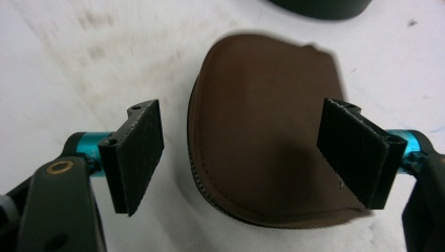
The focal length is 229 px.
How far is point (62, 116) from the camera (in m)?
0.122
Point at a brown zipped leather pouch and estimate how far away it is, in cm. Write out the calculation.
Position in the image: (262, 126)
Endpoints: (189, 150), (319, 122)
Span in pixels = sqrt((319 - 189)^2 + (150 - 122)^2) = 133 px
True span ≈ 6.0 cm
Distance from the camera = focal length * true span / span in pixels = 229 * 6.0 / 133 = 10.3 cm
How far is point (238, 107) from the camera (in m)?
0.106
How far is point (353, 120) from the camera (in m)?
0.083
